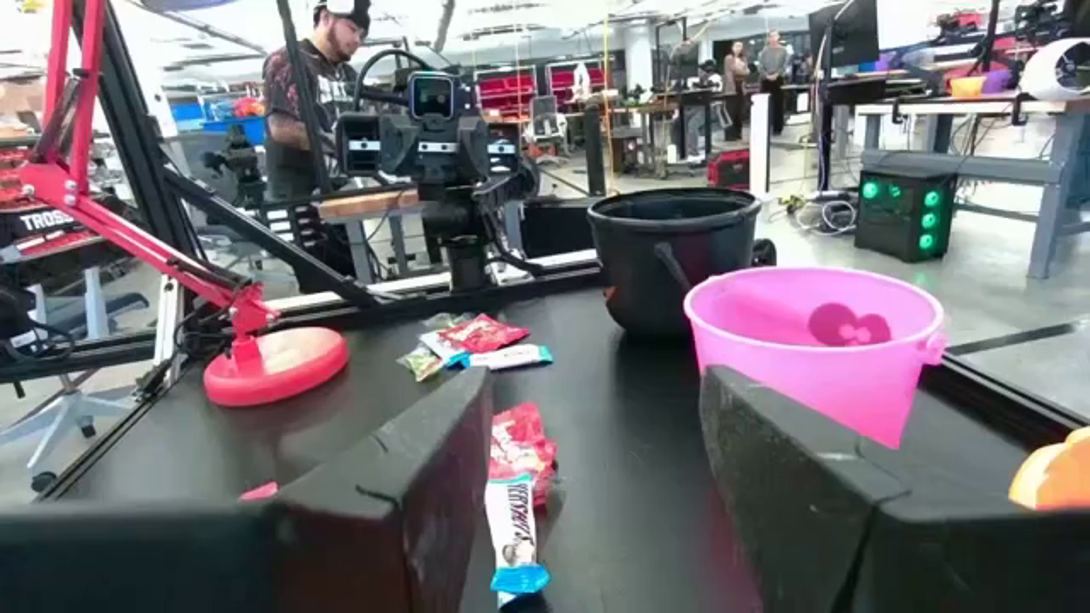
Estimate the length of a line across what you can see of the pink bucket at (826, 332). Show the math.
True size ≈ 14.2 cm
Opposite edges: (699, 285), (919, 373)
Apparent size = √((919 - 699)² + (373 - 285)²) = 237 px
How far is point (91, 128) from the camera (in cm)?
52.1
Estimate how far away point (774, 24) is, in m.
4.575
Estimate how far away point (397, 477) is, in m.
0.063
